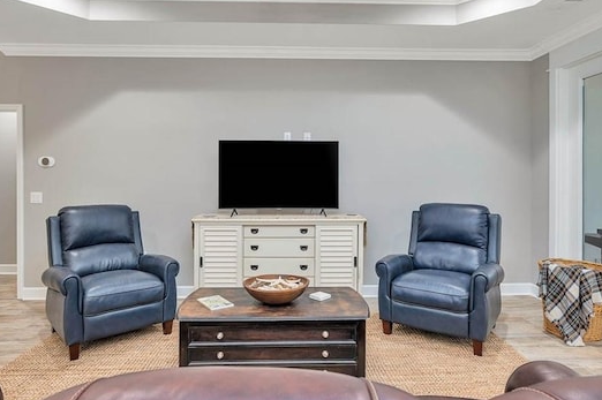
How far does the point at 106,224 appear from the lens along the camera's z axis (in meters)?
3.39

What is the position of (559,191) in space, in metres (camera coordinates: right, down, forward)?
(2.66, -0.08, 4.06)

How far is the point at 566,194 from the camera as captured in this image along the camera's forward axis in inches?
159

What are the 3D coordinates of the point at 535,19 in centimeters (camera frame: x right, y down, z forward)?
(207, -160, 347)

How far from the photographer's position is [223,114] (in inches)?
168

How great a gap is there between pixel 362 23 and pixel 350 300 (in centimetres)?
247

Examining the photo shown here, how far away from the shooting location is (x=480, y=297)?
288 centimetres

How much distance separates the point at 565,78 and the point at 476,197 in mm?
1464

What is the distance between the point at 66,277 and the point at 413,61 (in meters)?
3.93

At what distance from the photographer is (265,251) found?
3.85 m

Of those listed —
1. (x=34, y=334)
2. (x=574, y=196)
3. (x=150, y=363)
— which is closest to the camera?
(x=150, y=363)

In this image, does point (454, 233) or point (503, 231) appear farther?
point (503, 231)

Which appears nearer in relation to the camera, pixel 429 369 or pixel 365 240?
pixel 429 369

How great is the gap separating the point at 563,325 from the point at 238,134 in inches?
136

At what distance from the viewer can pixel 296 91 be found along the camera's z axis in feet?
14.1

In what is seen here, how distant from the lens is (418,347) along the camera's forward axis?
9.89 feet

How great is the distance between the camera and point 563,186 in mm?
4053

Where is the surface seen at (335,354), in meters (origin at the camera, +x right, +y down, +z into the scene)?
(0.20, 0.92, 2.33)

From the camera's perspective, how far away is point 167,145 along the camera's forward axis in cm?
425

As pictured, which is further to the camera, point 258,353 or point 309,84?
point 309,84

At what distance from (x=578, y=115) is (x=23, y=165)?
5796 mm

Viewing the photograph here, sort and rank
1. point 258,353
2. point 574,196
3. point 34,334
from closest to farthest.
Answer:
point 258,353 < point 34,334 < point 574,196

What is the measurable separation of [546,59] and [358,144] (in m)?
2.17
